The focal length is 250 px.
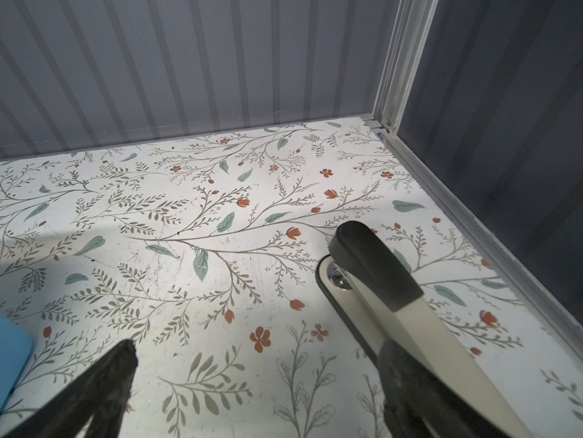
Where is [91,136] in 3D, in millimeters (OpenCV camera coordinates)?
(-368, -142, 400)

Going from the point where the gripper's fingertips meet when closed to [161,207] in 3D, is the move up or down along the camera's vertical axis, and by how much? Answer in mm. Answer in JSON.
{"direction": "up", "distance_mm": 62}

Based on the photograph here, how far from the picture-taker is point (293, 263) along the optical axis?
0.238 meters

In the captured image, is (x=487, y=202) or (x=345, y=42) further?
(x=345, y=42)

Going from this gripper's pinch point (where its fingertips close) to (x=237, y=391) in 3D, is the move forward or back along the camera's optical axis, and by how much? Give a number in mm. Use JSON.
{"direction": "forward", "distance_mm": 73}

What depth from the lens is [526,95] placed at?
27.4 cm

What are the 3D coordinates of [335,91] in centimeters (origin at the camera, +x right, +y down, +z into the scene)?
(7.5, -21.5, 44.9)

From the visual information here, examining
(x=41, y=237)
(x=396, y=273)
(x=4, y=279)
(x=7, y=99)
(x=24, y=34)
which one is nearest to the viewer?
(x=396, y=273)

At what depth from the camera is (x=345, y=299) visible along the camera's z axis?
0.680 feet

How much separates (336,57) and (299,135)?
0.136 meters

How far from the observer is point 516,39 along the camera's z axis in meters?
0.274

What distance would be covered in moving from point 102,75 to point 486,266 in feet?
1.771

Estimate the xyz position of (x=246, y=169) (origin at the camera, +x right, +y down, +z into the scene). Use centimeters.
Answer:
(-6.6, -6.5, 33.7)

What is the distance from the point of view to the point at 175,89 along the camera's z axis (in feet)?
1.259

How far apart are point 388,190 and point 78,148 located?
20.80 inches

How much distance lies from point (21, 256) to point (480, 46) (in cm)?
56.0

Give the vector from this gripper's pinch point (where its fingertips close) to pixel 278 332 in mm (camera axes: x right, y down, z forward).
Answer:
(3, 35, 101)

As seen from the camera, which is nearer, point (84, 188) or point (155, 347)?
point (155, 347)

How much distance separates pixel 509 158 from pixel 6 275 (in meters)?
0.541

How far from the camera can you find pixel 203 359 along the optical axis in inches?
7.03

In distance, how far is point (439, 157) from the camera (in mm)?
394

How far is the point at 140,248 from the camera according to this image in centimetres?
24.2

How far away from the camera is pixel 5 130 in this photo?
14.15 inches

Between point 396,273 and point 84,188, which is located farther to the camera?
point 84,188

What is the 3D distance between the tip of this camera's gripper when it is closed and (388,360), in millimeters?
48

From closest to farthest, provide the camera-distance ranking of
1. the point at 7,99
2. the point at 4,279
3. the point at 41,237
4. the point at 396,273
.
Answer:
the point at 396,273
the point at 4,279
the point at 41,237
the point at 7,99
